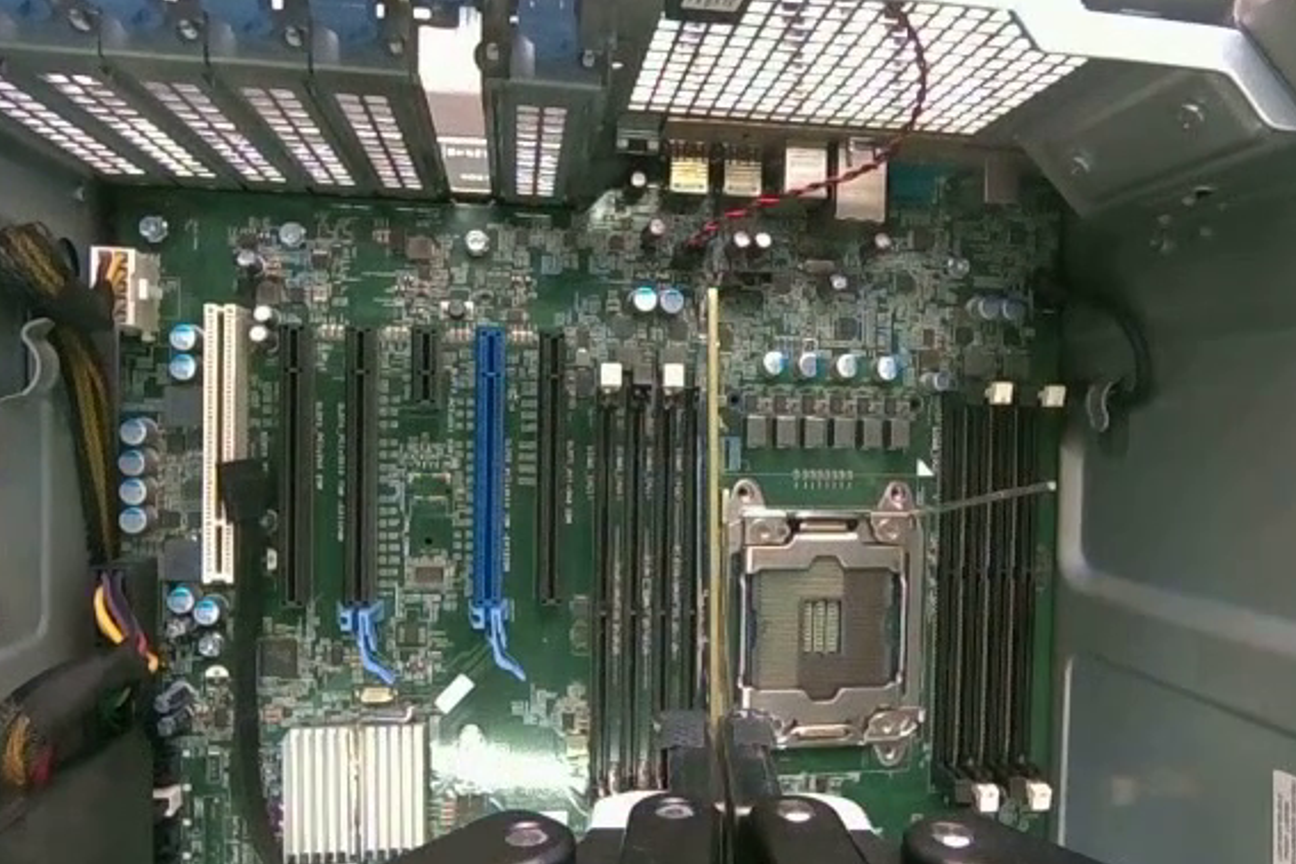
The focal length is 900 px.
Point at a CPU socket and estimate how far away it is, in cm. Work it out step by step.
Pixel: (824, 579)
Opposite edges: (824, 510), (824, 746)
Size in pixels = 746 - 510 = 236 px
True size ≈ 8.3 cm
Depth = focal length × true size / size in pixels = 900 × 8.3 / 236 = 31.7 cm
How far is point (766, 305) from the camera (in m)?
0.314
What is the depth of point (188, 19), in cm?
17.9
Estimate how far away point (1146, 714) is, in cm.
28.9
